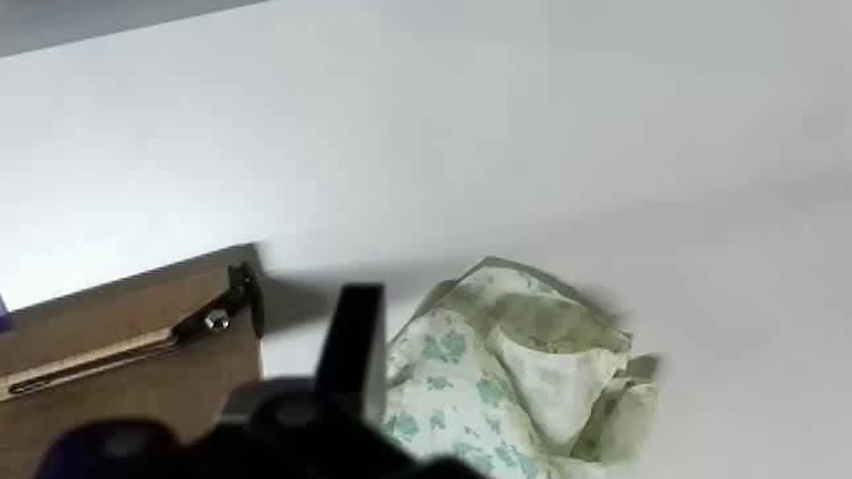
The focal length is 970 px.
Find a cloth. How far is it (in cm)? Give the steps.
Location: (520, 395)
Edge pixels: (404, 328), (639, 446)
Span in the image = √((639 - 404)² + (446 - 328)²) = 263 px
True span ≈ 15.0 cm
Depth = focal length · true span / span in the image = 970 · 15.0 / 263 = 55.3 cm
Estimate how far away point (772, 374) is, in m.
0.613
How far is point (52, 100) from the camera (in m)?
0.492
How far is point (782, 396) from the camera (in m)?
0.620
